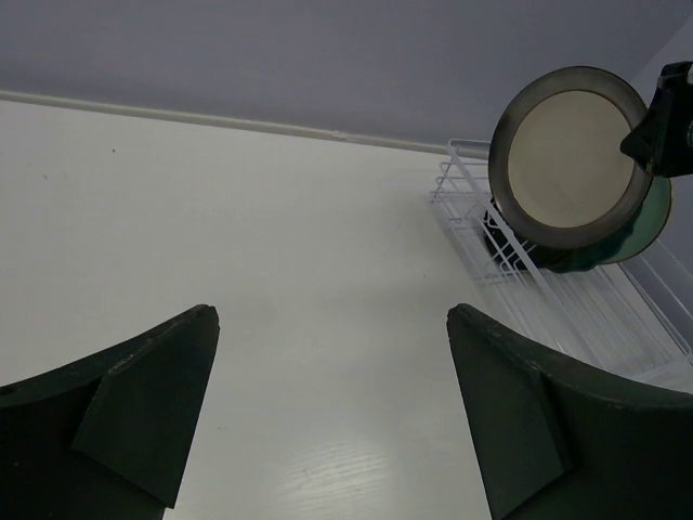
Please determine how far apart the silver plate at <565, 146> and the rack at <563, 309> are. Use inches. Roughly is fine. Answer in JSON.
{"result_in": 9}
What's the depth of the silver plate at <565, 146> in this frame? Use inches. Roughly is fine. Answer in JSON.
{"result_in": 21}
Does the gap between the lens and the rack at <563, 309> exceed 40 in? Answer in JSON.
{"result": false}
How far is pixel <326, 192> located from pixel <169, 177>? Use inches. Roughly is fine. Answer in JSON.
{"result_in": 9}
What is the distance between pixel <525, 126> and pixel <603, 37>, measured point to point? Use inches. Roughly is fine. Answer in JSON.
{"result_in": 14}
